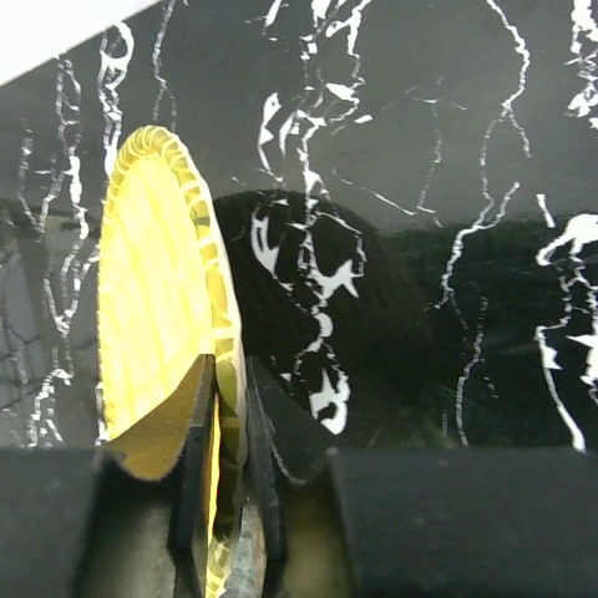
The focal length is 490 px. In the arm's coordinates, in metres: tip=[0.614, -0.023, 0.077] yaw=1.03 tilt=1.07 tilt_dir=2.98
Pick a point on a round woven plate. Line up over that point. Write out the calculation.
Round woven plate: pixel (145, 287)
Going straight down, the gripper lands at: (316, 361)
Offset right in the image ≈ -0.070 m
Offset up in the image ≈ 0.034 m
Image right, in the arm's axes = (cos(yaw), sin(yaw)) = (cos(1.03), sin(1.03)) = (0.515, 0.857)
Image up, in the arm's axes = (-sin(yaw), cos(yaw)) = (-0.857, 0.515)
Move = offset right × image right + offset up × image up = -0.070 × (0.515, 0.857) + 0.034 × (-0.857, 0.515) = (-0.065, -0.042) m
New position = tip + move = (0.614, -0.023) + (-0.065, -0.042) = (0.549, -0.065) m
Distance to move = √((-0.065)² + (-0.042)²) = 0.077 m
Lined up before the move (within 0.02 m)? 0.077 ≥ 0.02, so no
